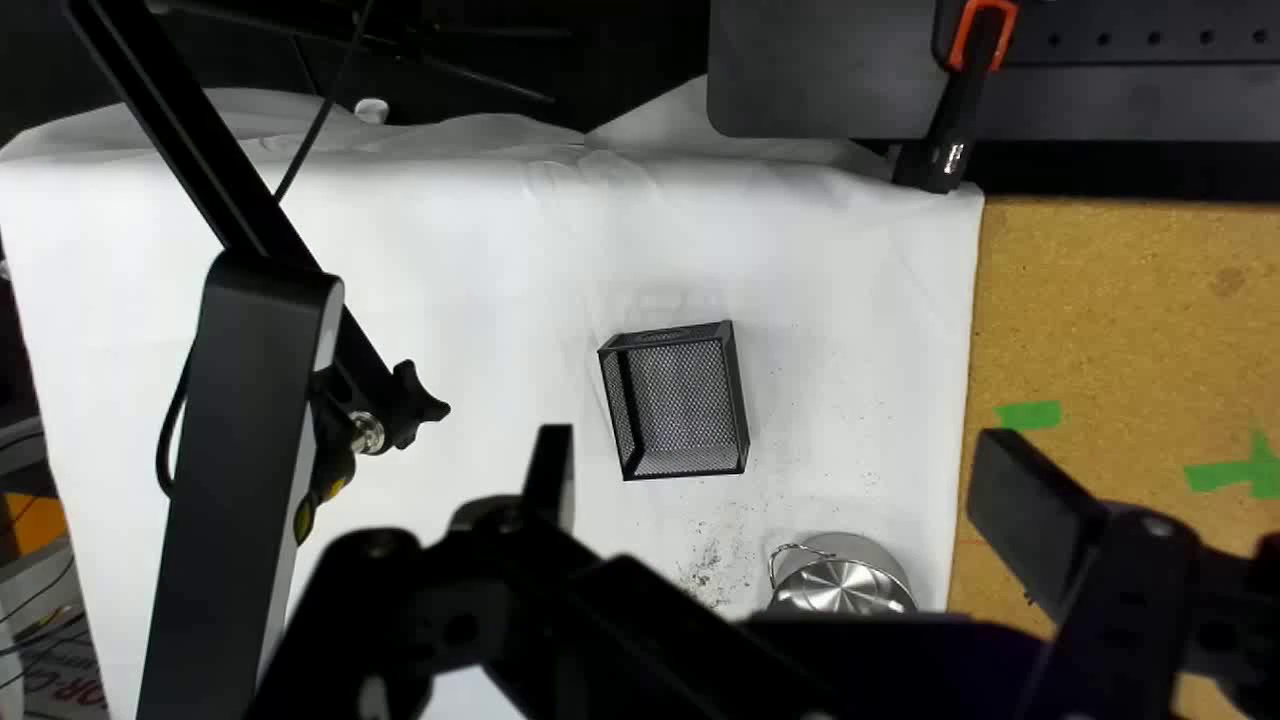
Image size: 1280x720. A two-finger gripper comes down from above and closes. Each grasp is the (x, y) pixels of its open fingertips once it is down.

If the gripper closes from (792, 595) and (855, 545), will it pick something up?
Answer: No

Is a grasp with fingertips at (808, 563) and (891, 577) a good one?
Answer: No

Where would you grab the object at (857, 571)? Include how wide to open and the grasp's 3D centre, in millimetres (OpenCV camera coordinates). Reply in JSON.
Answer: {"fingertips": [[819, 608], [827, 532]], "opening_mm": 74, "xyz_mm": [157, 177, 628]}

